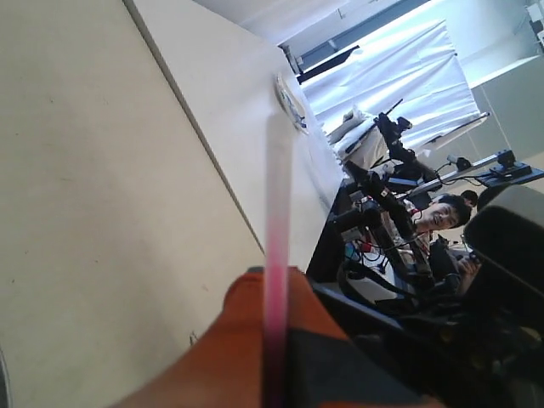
- the spot at (210, 298) distance from lens: 56.1 cm
- the spot at (160, 317) distance from lens: 45.6 cm
- the spot at (527, 71) distance from lens: 437.6 cm
- the spot at (427, 101) distance from lens: 326.9 cm
- the spot at (48, 134) distance from lens: 43.3 cm
- the spot at (377, 393) distance from lens: 6.3 cm
- the spot at (65, 258) distance to camera: 38.1 cm
